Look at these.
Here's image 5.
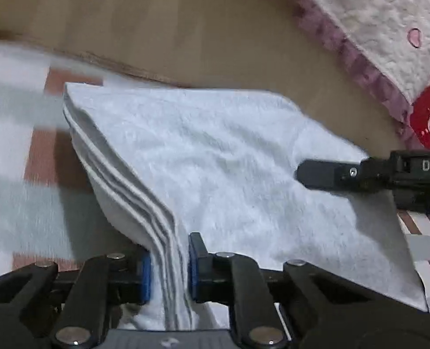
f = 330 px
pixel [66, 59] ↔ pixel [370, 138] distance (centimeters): 63
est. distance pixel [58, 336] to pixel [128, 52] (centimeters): 45
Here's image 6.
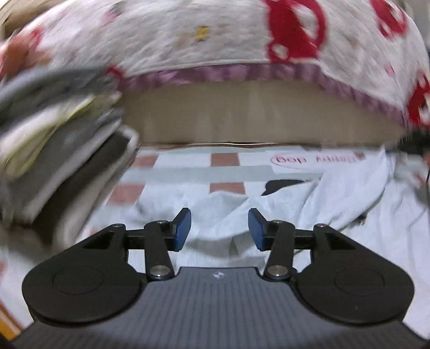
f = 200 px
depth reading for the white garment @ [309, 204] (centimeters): 32
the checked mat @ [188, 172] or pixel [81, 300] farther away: checked mat @ [188, 172]
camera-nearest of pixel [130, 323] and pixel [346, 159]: pixel [130, 323]
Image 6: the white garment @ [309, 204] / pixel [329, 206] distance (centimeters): 4
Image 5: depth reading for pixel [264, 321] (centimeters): 7
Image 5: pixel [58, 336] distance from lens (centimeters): 6
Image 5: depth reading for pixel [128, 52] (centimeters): 45
